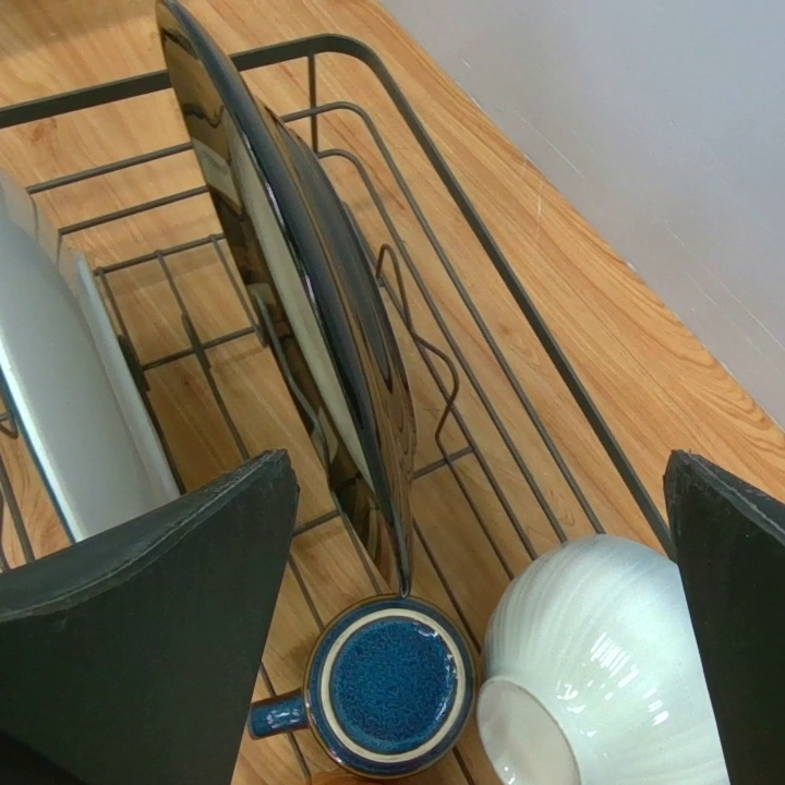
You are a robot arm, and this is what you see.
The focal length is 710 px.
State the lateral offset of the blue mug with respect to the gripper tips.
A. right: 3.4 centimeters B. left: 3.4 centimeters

B

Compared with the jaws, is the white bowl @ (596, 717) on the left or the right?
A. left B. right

B

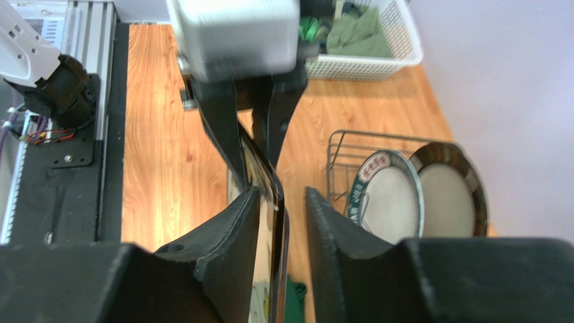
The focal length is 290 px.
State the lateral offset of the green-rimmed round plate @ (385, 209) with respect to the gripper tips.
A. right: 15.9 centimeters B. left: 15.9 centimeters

A

